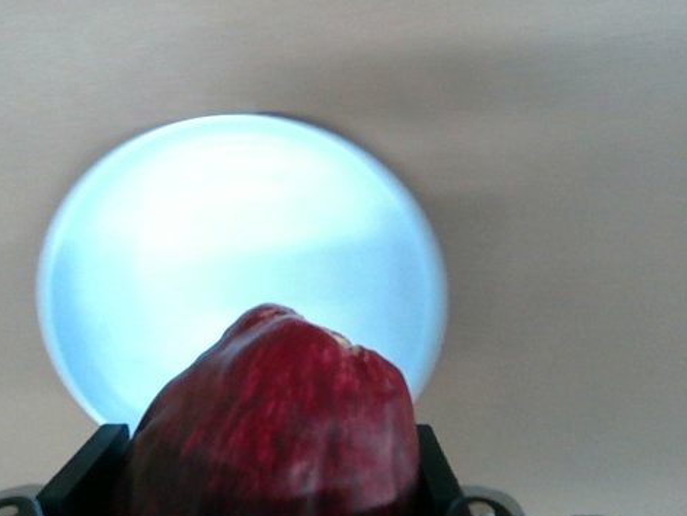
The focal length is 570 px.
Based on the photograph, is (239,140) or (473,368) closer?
(239,140)

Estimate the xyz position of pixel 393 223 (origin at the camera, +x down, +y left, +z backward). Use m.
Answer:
(-0.017, -0.024, -0.283)

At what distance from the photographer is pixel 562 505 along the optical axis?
1.220 ft

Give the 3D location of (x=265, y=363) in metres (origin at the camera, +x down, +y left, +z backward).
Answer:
(0.024, 0.018, -0.126)

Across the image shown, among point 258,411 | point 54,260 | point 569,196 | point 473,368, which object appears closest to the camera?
point 258,411

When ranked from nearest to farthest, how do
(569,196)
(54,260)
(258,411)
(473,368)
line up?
(258,411) → (54,260) → (569,196) → (473,368)

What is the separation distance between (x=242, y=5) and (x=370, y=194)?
0.108 metres

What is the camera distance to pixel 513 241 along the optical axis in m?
0.311

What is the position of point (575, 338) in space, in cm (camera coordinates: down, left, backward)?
(4.6, -13.2, -33.4)

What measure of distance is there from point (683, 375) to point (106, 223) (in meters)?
0.339

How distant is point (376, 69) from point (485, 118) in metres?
0.061

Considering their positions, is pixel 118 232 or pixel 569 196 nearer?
pixel 118 232

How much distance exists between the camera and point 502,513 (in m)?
0.111

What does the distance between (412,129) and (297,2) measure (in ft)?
0.270

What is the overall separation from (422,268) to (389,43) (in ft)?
0.365

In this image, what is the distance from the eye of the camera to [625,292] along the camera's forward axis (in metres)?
0.328

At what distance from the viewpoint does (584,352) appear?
337 mm

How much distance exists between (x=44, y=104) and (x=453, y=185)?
8.21 inches

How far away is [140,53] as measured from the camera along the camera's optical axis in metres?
0.260

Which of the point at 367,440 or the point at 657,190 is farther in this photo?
the point at 657,190

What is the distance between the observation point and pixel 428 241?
1.000 feet

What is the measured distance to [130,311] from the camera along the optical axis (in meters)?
0.290

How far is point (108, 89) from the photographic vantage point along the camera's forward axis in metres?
0.263
